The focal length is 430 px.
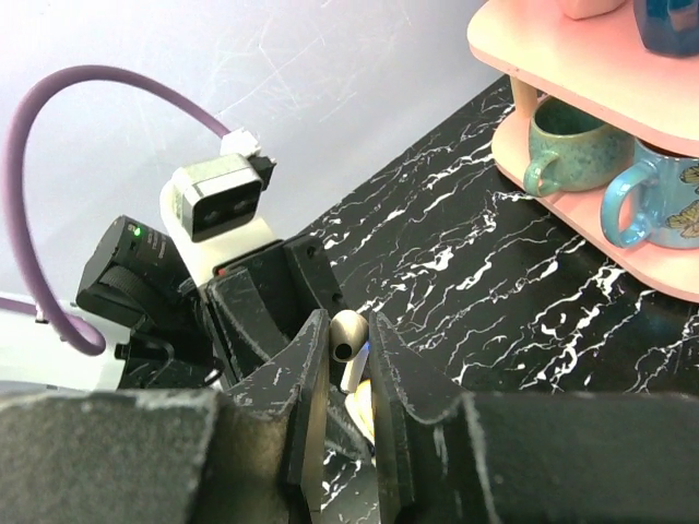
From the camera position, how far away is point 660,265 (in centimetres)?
39.8

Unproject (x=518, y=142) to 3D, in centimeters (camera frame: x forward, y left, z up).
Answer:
(57.8, -22.3, 16.9)

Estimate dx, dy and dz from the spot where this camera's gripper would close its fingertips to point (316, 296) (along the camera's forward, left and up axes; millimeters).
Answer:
(101, 20, 2)

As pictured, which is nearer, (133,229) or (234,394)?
(234,394)

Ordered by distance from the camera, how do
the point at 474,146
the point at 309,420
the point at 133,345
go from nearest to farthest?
the point at 309,420 → the point at 133,345 → the point at 474,146

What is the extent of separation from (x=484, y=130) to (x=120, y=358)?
0.595 m

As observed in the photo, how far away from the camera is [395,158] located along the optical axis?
2.386 feet

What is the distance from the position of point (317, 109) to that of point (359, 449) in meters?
0.566

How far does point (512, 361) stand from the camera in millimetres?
433

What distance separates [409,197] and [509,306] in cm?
25.0

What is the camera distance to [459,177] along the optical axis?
0.630 metres

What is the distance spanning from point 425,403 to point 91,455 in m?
0.052

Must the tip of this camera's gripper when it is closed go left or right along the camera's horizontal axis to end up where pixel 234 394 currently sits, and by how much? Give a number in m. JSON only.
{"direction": "left", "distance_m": 0.020}

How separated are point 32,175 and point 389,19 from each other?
21.29 inches

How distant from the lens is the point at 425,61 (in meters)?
0.707

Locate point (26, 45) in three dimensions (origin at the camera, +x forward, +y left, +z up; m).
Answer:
(0.474, 0.366, 0.248)

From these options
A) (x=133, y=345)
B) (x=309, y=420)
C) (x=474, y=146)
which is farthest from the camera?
(x=474, y=146)

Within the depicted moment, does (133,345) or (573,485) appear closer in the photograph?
(573,485)

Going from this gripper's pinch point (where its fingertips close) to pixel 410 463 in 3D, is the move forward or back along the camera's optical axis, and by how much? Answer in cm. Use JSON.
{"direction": "back", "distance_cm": 9.7}

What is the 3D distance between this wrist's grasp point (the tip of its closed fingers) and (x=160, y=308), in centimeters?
18.9

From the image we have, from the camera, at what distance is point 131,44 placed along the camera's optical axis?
51.5 centimetres

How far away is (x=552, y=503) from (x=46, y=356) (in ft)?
1.151

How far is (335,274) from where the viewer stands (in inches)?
24.24

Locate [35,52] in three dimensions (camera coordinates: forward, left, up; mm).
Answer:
(481, 361, 243)

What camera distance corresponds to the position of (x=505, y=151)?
1.902 feet

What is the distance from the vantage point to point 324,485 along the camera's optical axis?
17.17 inches

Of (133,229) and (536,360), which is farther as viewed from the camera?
(536,360)
